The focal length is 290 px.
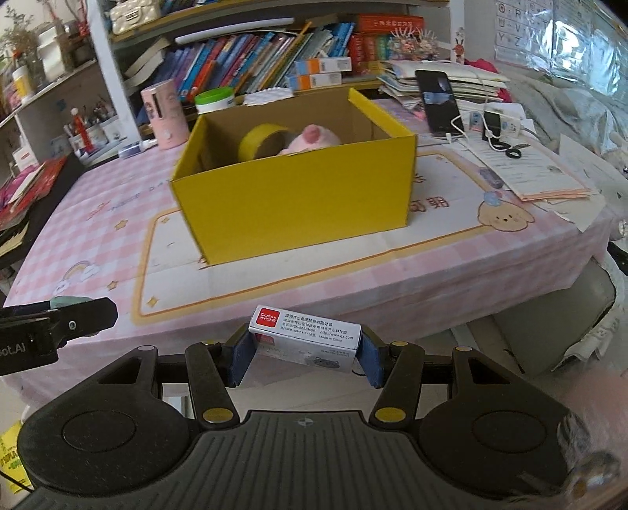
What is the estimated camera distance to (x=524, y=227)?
1.022 feet

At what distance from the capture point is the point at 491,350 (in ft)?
2.909

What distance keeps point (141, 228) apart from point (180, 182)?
0.696 ft

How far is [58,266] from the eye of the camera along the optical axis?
1.219 feet

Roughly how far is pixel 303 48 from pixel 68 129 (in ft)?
2.656

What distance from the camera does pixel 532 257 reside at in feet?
1.019

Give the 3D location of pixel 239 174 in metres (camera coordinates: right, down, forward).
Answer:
(-0.057, -0.077, 0.249)

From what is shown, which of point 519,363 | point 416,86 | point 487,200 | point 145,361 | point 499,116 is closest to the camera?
point 145,361

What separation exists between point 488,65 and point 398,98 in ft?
1.363

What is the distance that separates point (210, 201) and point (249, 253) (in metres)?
0.081

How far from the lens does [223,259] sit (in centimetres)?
32.2

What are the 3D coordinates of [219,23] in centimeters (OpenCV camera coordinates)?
(-22.2, -63.7, 57.2)

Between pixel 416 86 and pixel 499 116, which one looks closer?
pixel 499 116

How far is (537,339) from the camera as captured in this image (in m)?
0.681

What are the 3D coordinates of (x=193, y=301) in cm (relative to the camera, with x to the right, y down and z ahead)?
(-11.6, 4.3, 29.5)

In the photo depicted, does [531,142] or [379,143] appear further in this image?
[531,142]

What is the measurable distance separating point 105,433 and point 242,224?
26.0 cm

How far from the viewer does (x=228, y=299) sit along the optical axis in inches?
11.53

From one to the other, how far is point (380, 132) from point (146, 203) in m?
0.391

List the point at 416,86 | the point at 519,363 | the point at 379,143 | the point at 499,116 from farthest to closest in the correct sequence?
1. the point at 519,363
2. the point at 416,86
3. the point at 499,116
4. the point at 379,143

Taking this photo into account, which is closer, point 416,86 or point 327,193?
point 327,193

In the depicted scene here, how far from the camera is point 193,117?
26.14 inches

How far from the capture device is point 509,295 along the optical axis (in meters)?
0.369
